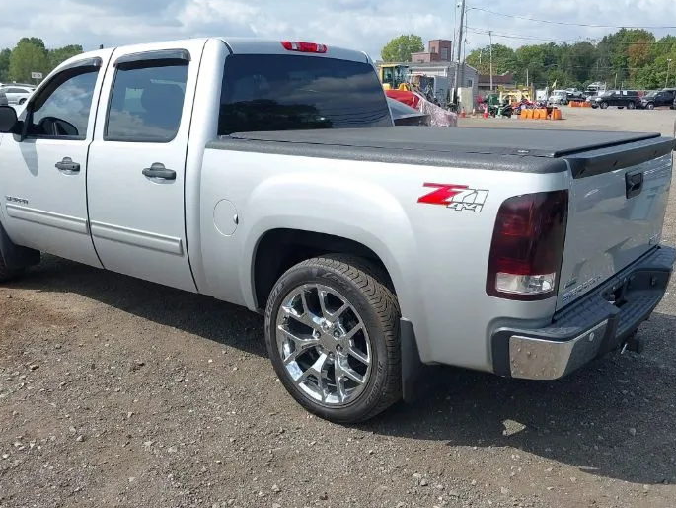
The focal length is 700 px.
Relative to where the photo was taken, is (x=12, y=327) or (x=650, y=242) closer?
(x=650, y=242)

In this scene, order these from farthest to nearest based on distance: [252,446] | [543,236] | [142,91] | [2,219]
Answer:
[2,219], [142,91], [252,446], [543,236]

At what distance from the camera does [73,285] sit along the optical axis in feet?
19.4

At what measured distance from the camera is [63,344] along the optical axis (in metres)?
4.64

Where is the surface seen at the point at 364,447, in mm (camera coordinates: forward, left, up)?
(3406, -129, -935)

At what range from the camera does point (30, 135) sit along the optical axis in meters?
5.10

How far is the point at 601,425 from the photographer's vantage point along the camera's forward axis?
11.7 ft

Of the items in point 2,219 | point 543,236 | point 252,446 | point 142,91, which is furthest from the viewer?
point 2,219

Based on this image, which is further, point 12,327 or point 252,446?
point 12,327

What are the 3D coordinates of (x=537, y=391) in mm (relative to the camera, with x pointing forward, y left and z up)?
(3932, -1118, -772)

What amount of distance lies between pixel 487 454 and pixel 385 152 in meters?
1.50

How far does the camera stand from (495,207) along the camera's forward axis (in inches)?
110

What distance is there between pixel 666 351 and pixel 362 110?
2.63m

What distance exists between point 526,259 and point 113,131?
2.87 m

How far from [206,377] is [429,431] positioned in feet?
4.55

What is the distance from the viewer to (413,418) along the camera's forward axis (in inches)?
144

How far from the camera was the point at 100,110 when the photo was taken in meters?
4.60

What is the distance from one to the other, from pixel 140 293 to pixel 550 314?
11.9ft

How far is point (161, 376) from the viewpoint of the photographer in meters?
4.16

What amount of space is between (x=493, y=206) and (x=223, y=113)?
74.2 inches

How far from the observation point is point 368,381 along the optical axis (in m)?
3.38

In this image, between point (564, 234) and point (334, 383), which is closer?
point (564, 234)

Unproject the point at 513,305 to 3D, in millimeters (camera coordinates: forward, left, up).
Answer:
(2887, -723, -213)
